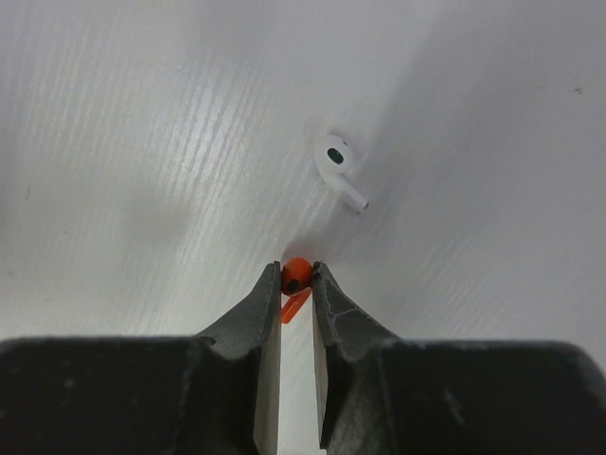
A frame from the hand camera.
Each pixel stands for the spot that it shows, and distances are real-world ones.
distance from the point at column 166, row 309 to the point at column 416, row 266 - 4.5in
the point at column 392, row 180 depth estimate - 5.6in
depth margin the point at column 166, row 309 over the point at column 370, row 179 - 1.1in
nearer item, the point at column 234, row 326 vs the point at column 64, row 242 - the point at column 234, row 326
camera-to-point at column 416, row 266 distance - 6.0in
the point at column 306, row 104 depth estimate - 5.4in
3D dist the point at column 392, row 180 to the point at column 234, row 326 - 3.4in
d(the point at column 64, row 242, the point at column 370, row 179) - 5.4in
